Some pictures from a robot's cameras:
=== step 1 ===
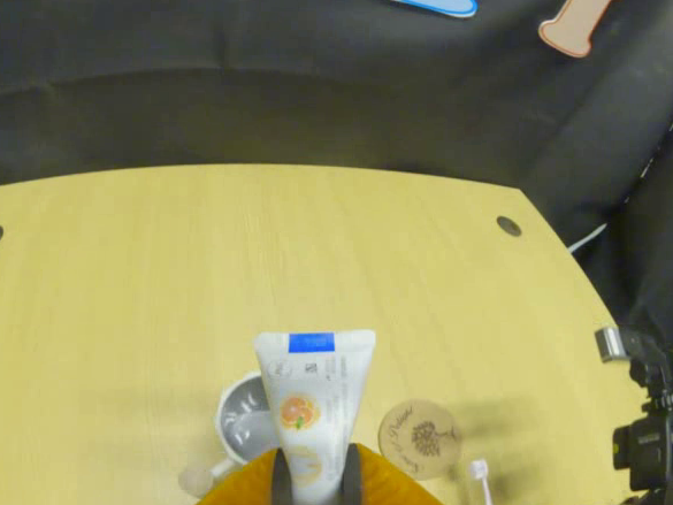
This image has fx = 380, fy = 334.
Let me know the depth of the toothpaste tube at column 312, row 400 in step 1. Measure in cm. Somewhere near 12.0 cm.
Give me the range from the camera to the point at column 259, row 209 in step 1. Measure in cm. Estimated at 58.7 cm.
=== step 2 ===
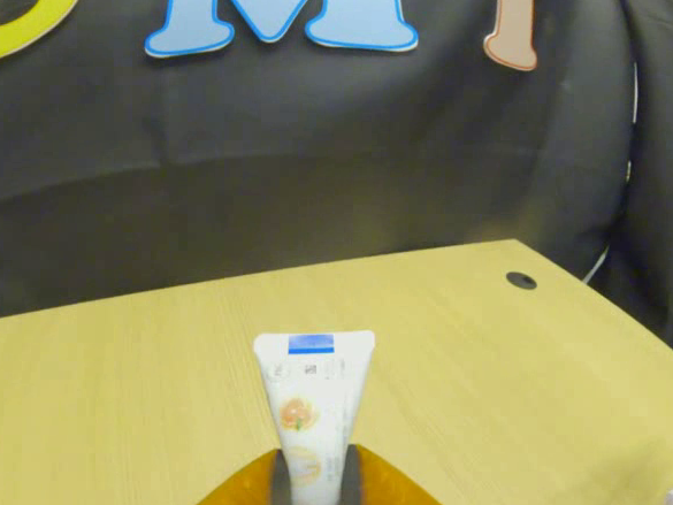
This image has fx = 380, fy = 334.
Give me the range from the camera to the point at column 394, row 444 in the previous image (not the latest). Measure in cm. Looks like 34.6 cm.
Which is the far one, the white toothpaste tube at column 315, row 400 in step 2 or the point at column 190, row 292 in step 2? The point at column 190, row 292 in step 2, by depth.
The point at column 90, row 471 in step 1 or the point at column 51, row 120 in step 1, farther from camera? I think the point at column 51, row 120 in step 1.
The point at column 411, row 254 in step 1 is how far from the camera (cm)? 58.9 cm from the camera.
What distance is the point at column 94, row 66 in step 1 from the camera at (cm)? I'd say 45.6 cm.
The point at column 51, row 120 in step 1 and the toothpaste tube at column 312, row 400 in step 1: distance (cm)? Estimated: 73.6 cm.
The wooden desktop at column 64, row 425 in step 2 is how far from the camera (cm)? 26.1 cm.
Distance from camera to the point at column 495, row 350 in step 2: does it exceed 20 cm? yes
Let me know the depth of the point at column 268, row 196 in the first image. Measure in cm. The point at column 268, row 196 in the first image sits about 61.9 cm away.
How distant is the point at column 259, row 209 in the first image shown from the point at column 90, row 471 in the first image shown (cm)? roughly 48.4 cm
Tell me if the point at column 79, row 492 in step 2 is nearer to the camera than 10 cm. no
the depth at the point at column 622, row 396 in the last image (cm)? It's roughly 35.5 cm from the lens.
